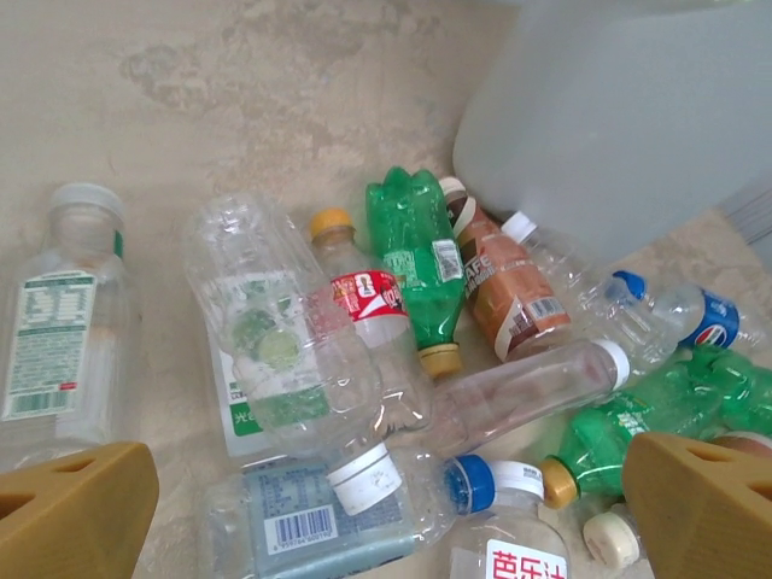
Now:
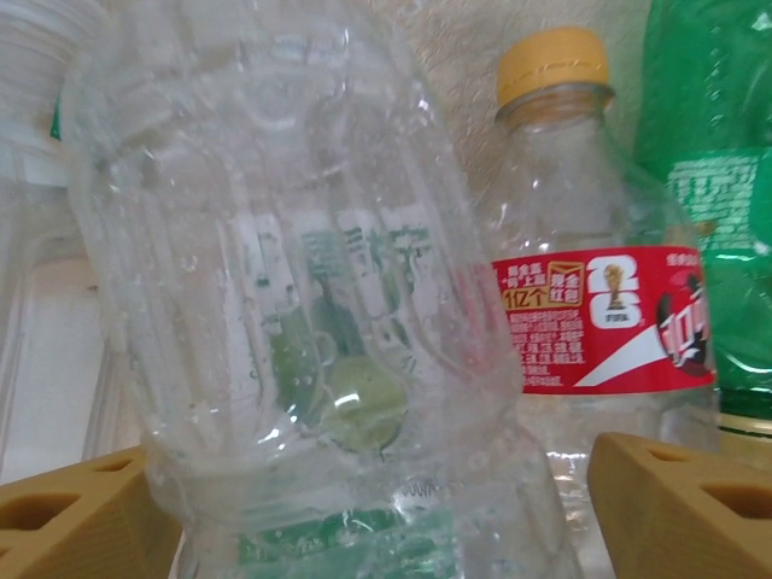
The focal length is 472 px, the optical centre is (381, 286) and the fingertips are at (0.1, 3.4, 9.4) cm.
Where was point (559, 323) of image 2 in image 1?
[349, 298]
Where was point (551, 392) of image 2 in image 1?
[351, 321]
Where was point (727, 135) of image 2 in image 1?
[399, 243]
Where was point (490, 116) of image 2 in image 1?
[309, 242]
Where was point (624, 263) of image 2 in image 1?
[366, 276]
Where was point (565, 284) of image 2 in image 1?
[348, 285]
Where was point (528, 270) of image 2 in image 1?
[335, 284]
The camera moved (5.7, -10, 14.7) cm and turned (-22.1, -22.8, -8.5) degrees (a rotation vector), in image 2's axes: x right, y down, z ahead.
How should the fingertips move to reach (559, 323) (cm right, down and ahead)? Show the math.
Match in image 1: (349, 298)
Lens distortion: small
With the camera's turn undone = (349, 298) rotated by (22.1, 22.8, 8.5) degrees = (563, 111)
Parallax in y = 111 - 323 = -212 px
Pixels from centre = 111 - 286 = -175 px
Depth = (focal length * move down - pixels from centre * move ahead) / parallax = (472 * (-10) - (-175) * 14.7) / (-212) = (-4720 - (-2572.5)) / (-212) = -2147.5 / (-212) = 10.1 cm
Right of the camera = (x - centre x) * depth / focal length = (559 - 381) * 10.1 / 472 = 3.8 cm
Down from the camera = (y - centre y) * depth / focal length = (323 - 286) * 10.1 / 472 = 0.8 cm
Offset = (right, down, depth) - fingertips = (3.8, 0.8, 10.1) - (0.1, 3.4, 9.4) = (3.7, -2.6, 0.7) cm
Would the fingertips close on that exact spot? no
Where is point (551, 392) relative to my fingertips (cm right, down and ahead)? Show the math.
Match in image 1: (351, 321)
Lens distortion: small
With the camera's turn undone = (351, 321) rotated by (22.1, 22.8, 8.5) degrees = (560, 138)
Parallax in y = 138 - 392 = -254 px
Pixels from centre = 138 - 286 = -148 px
Depth = (focal length * move down - pixels from centre * move ahead) / parallax = (472 * (-10) - (-148) * 14.7) / (-254) = (-4720 - (-2175.6)) / (-254) = -2544.4 / (-254) = 10.0 cm
Right of the camera = (x - centre x) * depth / focal length = (551 - 381) * 10.0 / 472 = 3.6 cm
Down from the camera = (y - centre y) * depth / focal length = (392 - 286) * 10.0 / 472 = 2.2 cm
Offset = (right, down, depth) - fingertips = (3.6, 2.2, 10.0) - (0.1, 3.4, 9.4) = (3.5, -1.2, 0.6) cm
Would the fingertips close on that exact spot? maybe
